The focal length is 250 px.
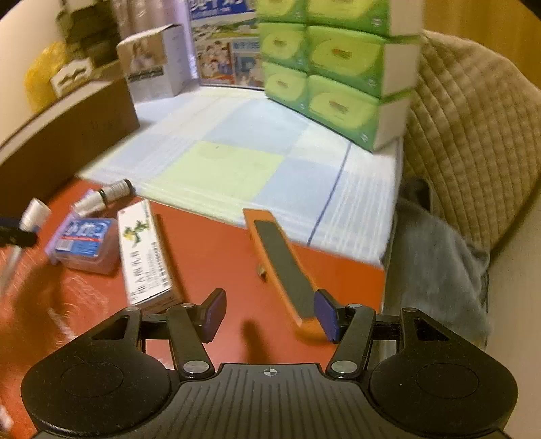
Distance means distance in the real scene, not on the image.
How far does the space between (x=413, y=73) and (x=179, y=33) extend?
0.533 m

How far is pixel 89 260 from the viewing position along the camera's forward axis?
203 millimetres

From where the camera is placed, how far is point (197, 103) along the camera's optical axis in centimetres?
47.4

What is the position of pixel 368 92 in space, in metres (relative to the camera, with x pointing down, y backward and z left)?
(-0.177, -0.263, -0.121)

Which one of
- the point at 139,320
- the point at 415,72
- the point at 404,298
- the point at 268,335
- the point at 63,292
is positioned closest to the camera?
the point at 139,320

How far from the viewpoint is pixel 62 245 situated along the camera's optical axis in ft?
0.687

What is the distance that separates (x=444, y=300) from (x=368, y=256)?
0.325m

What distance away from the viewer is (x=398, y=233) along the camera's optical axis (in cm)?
44.7

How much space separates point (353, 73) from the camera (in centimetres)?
26.3

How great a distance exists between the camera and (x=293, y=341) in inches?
6.99

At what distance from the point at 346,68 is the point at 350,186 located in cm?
16.0

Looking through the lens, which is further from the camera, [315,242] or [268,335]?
[315,242]

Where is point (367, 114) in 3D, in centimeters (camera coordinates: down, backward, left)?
(-15.4, -28.5, -12.4)

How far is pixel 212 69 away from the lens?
19.70 inches

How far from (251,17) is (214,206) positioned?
1.329ft

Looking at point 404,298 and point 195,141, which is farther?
point 404,298

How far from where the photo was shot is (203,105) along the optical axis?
0.467 meters

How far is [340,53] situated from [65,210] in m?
0.453

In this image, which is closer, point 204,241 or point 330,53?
point 204,241

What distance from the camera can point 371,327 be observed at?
7.8 cm

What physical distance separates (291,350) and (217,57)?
588 millimetres

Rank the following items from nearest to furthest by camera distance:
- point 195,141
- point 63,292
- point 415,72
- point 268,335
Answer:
1. point 268,335
2. point 63,292
3. point 415,72
4. point 195,141

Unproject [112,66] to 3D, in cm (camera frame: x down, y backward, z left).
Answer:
(-85.7, -88.5, 81.6)
